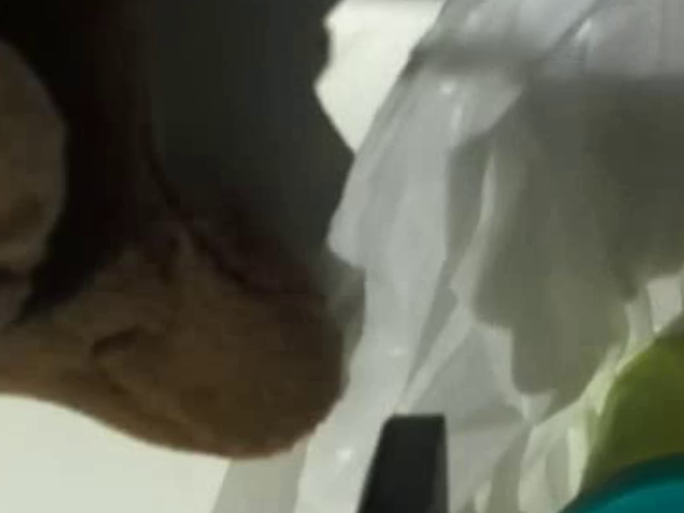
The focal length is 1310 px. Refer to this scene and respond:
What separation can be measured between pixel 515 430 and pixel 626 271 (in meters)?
0.031

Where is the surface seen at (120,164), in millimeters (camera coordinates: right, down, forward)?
(-28, -12, 174)

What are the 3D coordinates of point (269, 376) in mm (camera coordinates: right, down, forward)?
(-10, 17, 193)

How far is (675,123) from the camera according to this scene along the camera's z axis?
0.193m

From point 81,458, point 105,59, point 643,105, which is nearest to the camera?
point 105,59

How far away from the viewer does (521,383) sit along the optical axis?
191mm

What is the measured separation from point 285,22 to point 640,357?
0.252 ft

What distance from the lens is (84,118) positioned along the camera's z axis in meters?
0.168

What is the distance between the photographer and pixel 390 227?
183 millimetres

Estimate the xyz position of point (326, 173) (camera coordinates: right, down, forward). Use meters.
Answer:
(-0.002, -0.013, 0.215)

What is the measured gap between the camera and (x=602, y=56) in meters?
0.189

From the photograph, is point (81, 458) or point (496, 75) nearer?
point (496, 75)

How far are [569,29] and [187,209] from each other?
0.058 m

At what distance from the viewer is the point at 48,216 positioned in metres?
0.149

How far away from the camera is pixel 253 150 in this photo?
0.216 m

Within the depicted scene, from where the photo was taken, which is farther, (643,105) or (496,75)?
(643,105)

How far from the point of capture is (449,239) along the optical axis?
0.604ft

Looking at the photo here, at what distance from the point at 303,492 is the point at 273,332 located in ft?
0.094

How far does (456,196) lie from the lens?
18.1 centimetres

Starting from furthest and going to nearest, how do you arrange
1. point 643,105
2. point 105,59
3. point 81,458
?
point 81,458
point 643,105
point 105,59

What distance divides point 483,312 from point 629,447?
0.029m
